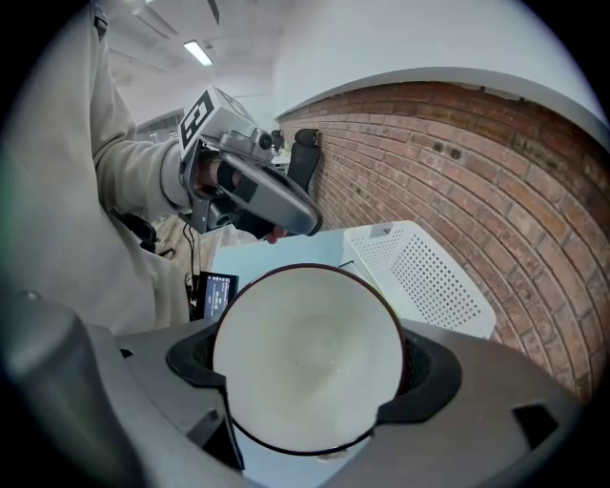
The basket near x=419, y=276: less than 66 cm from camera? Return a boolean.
True
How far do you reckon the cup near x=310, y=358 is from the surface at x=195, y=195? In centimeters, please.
18.1 cm
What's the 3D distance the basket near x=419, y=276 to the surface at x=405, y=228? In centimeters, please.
15.5 cm
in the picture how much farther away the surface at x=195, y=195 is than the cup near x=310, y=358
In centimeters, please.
4.2 cm
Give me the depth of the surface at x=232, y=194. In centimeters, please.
11.2 cm
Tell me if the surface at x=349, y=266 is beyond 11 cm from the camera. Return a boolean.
True
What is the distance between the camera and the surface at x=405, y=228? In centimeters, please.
38.0 cm
